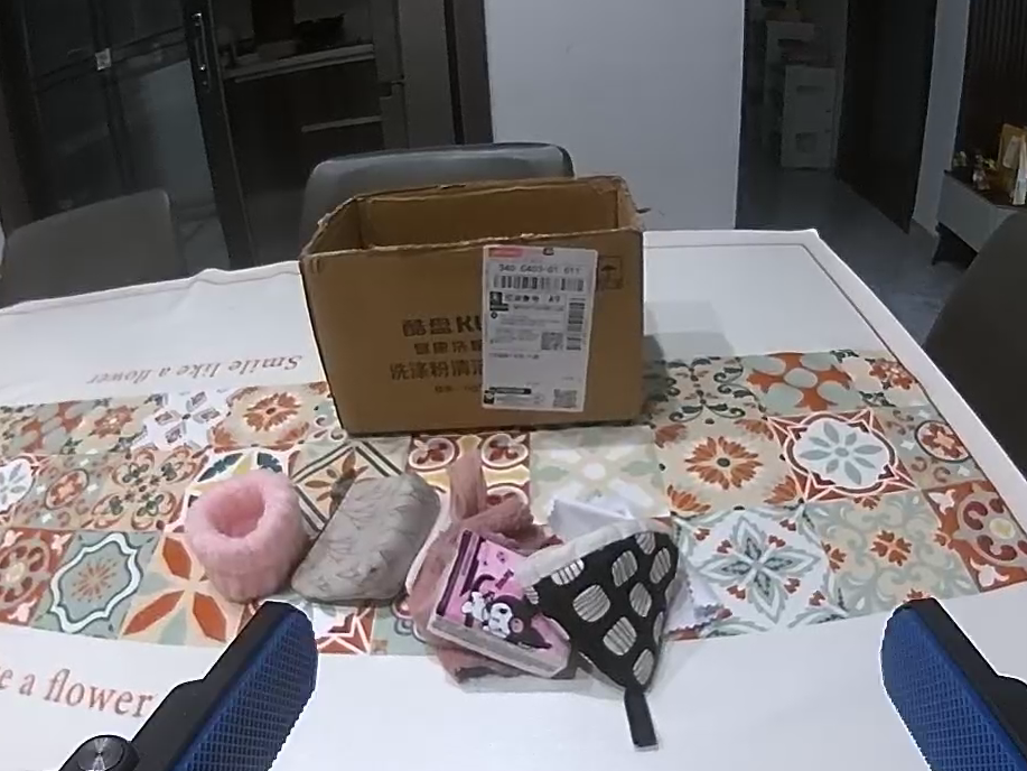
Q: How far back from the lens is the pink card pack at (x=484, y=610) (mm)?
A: 323
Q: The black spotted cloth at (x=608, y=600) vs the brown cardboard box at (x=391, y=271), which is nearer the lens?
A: black spotted cloth
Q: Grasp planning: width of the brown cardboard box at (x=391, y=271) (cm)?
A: 22.8
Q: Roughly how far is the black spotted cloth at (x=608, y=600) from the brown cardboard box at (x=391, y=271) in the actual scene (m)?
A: 0.256
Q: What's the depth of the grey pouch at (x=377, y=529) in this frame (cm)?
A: 38.7
